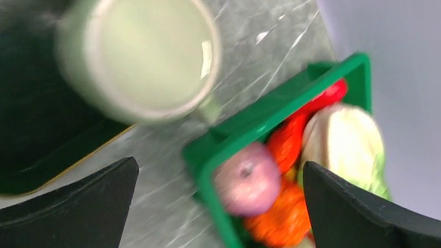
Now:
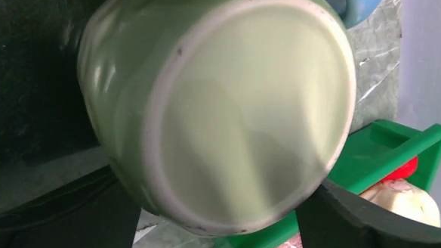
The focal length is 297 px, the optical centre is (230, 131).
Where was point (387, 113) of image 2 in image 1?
[323, 55]
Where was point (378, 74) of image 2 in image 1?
[301, 24]
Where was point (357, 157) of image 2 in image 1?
[293, 91]
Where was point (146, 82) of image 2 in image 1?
[74, 30]
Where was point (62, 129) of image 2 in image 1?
[52, 98]
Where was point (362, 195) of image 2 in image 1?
[308, 123]
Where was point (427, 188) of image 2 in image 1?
[368, 109]
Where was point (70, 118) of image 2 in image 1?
[56, 89]
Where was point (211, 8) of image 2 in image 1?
out of view
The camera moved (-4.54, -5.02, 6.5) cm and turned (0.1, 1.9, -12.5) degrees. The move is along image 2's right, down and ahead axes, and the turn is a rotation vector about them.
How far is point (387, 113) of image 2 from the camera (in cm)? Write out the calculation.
In image 1: (323, 55)
Lens distortion: small
Corrected for the turn = (323, 55) rotated by (-0.1, -1.9, 12.5) degrees = (326, 77)
Disparity in x = 326 - 387 = -61 px
Pixels from centre = 326 - 230 = 96 px
Depth = (focal length * move right - pixels from centre * move ahead) / disparity = (297 * (-4.54) - 96 * 6.5) / (-61) = (-1348.38 - 624) / (-61) = -1972.38 / (-61) = 32.3 cm
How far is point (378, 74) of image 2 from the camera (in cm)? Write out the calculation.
In image 1: (301, 24)
Lens distortion: small
Corrected for the turn = (301, 24) rotated by (-0.1, -1.9, 12.5) degrees = (312, 42)
Disparity in x = 312 - 378 = -66 px
Pixels from centre = 312 - 230 = 82 px
Depth = (focal length * move right - pixels from centre * move ahead) / disparity = (297 * (-4.54) - 82 * 6.5) / (-66) = (-1348.38 - 533) / (-66) = -1881.38 / (-66) = 28.5 cm
